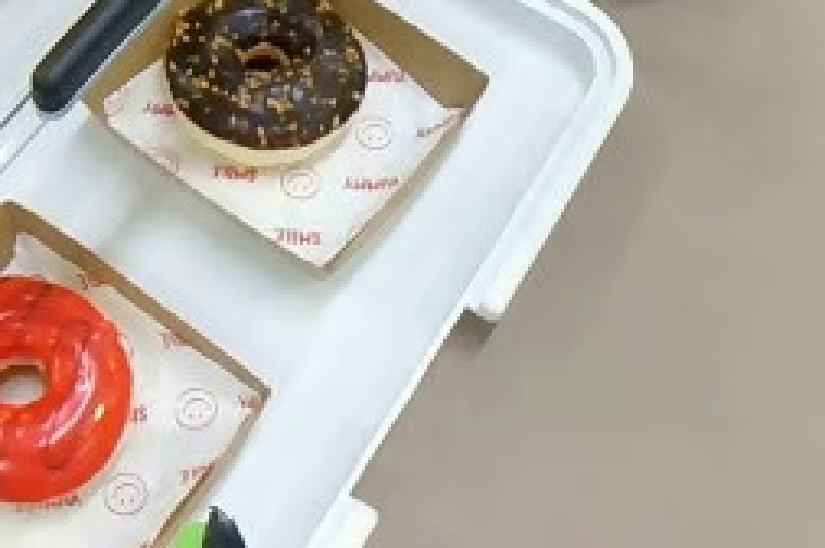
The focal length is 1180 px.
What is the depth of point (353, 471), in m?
0.461
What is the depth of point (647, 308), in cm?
54.6
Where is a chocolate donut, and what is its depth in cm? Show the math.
Location: (262, 60)
Endpoints: (172, 99), (359, 52)
Apparent size = √((359 − 172)² + (99 − 52)²) = 193 px
Real size ≈ 8.9 cm
Distance from the camera = focal length × real size ÷ apparent size = 1180 × 8.9 ÷ 193 = 54.4 cm
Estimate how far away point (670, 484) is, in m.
0.506
